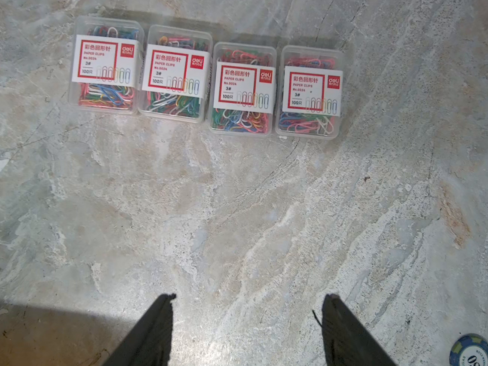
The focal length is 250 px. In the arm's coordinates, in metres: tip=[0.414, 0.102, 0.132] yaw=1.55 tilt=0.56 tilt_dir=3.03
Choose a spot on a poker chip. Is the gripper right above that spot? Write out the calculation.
Poker chip: pixel (472, 360)
Where the gripper would land: (235, 243)
Gap right in the image ≈ 0.210 m
Gap up in the image ≈ -0.096 m
Image right, in the arm's axes = (cos(yaw), sin(yaw)) = (cos(1.55), sin(1.55)) = (0.021, 1.000)
Image up, in the arm's axes = (-sin(yaw), cos(yaw)) = (-1.000, 0.021)
Move = gap right · image right + gap up · image up = 0.210 · (0.021, 1.000) + (-0.096) · (-1.000, 0.021) = (0.100, 0.208) m
Target = tip + move = (0.414, 0.102) + (0.100, 0.208) = (0.514, 0.310) m
Distance to move = √(0.100² + 0.208²) = 0.231 m
Lined up (within 0.02 m)? 0.231 ≥ 0.02, so no
